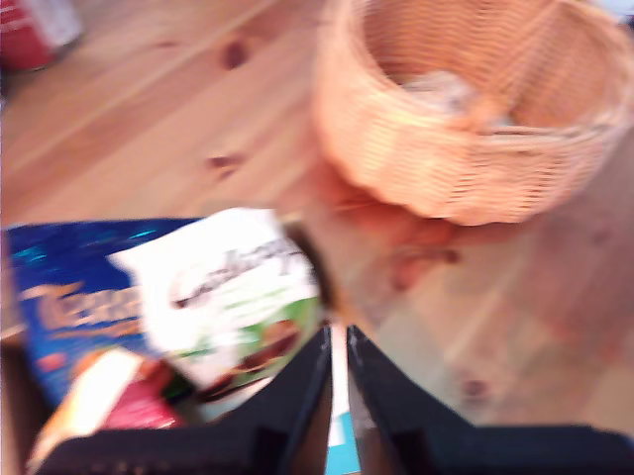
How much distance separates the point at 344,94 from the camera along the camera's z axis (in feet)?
0.974

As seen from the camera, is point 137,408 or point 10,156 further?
point 10,156

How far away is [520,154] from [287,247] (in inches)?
6.09

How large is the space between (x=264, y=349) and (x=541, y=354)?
19.9cm

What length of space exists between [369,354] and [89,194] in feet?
1.156

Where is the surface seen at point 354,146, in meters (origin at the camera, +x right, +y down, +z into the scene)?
(0.022, -0.069, 0.319)

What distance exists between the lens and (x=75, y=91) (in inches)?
17.31

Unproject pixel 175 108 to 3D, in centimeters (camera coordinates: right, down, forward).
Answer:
(-14.2, -13.0, 43.2)

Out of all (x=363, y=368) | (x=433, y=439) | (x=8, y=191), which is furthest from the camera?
(x=8, y=191)

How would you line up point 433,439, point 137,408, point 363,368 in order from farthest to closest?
point 137,408, point 363,368, point 433,439

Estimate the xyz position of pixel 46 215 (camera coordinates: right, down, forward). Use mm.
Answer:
(-230, -23, 374)

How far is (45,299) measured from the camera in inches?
9.37

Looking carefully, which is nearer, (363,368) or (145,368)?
(363,368)

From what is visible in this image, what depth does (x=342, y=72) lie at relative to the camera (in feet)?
0.961

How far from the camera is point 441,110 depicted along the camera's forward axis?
27.3 cm

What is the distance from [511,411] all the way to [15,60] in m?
0.535

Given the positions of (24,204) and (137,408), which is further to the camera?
(24,204)

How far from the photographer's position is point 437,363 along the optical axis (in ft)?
1.053

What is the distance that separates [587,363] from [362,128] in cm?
23.2

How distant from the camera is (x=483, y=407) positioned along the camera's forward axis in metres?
0.307

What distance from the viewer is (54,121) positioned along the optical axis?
0.422 metres

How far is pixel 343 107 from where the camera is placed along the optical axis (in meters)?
0.305
